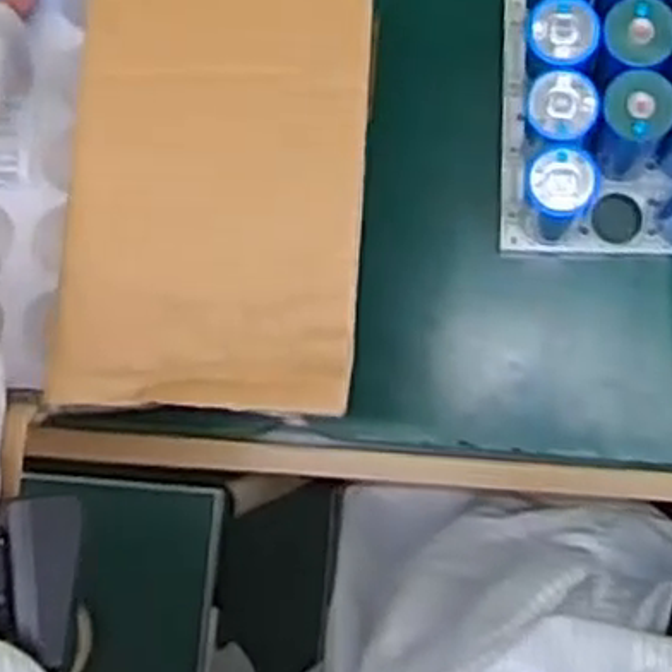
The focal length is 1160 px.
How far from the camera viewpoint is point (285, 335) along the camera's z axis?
520 mm

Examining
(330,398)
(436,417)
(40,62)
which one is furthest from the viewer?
(436,417)

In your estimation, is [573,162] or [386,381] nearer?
[573,162]

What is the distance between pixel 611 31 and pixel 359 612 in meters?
0.364

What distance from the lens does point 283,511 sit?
1.032 meters

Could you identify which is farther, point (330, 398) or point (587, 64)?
point (587, 64)

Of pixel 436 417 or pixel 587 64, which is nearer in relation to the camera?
pixel 587 64

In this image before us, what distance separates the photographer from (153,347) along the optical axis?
541 millimetres

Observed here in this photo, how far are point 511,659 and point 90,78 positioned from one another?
324 millimetres

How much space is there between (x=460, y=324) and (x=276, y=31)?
28.0 cm

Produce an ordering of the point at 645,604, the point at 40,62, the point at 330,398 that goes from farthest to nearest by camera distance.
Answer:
the point at 40,62 > the point at 645,604 > the point at 330,398

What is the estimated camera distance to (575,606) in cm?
56.0

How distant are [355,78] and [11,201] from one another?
258mm

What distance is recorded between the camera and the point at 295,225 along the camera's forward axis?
1.716 feet

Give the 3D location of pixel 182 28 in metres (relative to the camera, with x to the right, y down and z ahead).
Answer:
(-0.074, -0.147, 0.550)

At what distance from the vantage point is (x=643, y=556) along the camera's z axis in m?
0.640

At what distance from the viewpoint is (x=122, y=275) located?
0.548m

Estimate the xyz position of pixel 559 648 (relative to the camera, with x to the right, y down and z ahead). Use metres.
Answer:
(0.091, 0.126, 0.483)

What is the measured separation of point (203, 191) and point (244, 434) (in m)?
0.273

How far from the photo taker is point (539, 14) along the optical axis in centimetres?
61.7

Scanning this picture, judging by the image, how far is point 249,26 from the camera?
1.778 feet

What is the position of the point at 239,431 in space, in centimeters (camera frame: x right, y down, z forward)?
(-6.2, 6.0, 77.9)

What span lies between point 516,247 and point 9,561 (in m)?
0.376
